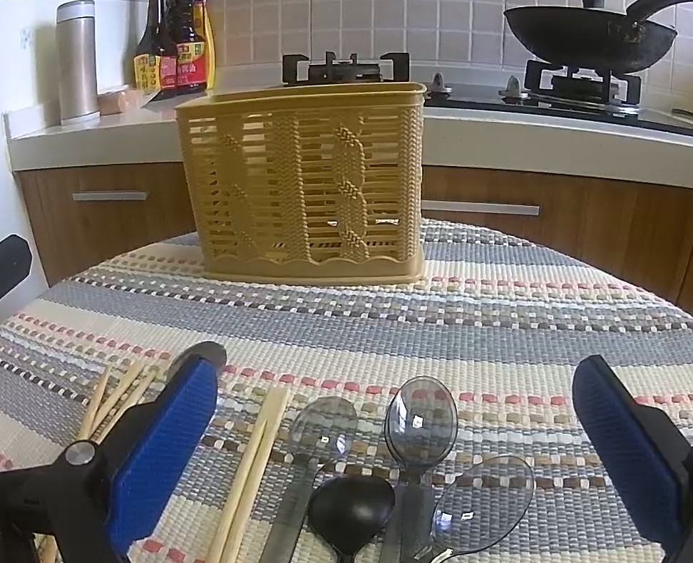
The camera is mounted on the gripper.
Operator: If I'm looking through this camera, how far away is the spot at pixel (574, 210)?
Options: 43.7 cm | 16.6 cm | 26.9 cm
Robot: 43.7 cm
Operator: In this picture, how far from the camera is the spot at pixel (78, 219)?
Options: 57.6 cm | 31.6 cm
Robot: 57.6 cm
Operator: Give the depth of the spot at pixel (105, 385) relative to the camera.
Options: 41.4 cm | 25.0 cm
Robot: 25.0 cm
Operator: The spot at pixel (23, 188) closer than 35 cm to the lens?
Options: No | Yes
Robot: No
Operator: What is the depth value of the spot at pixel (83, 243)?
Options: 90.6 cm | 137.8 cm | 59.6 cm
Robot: 59.6 cm
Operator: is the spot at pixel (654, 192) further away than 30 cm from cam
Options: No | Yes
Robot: Yes
